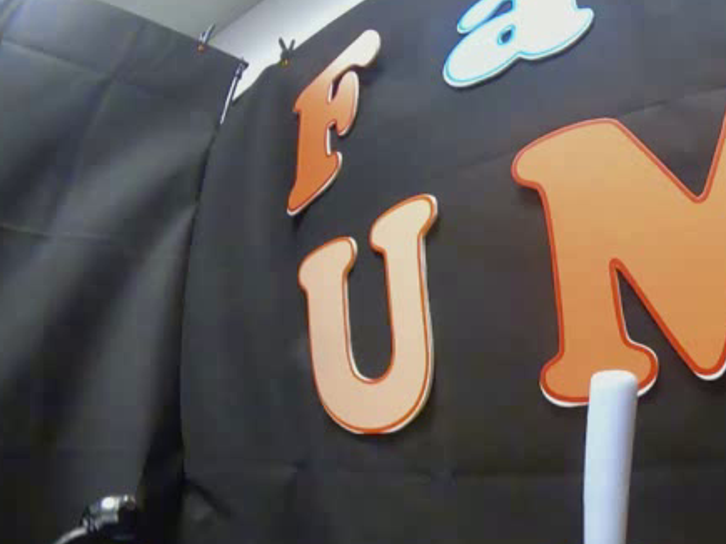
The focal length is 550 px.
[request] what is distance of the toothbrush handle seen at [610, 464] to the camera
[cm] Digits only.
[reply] 11.7
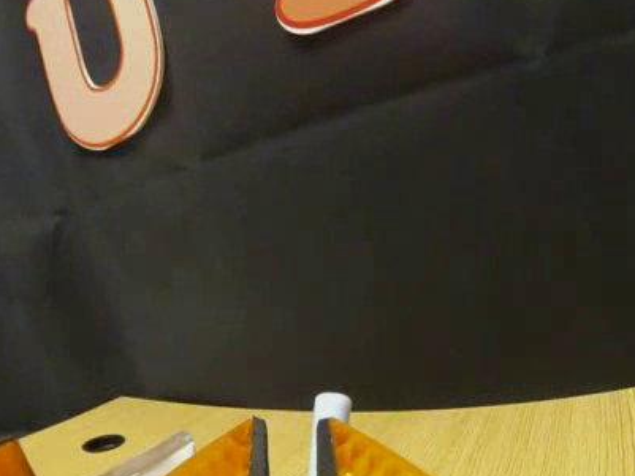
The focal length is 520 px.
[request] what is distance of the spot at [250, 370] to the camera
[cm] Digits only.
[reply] 62.9
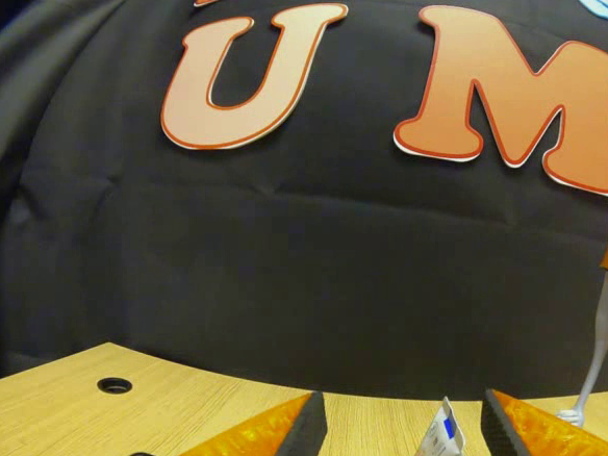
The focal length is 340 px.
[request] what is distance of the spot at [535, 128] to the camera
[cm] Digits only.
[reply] 38.5
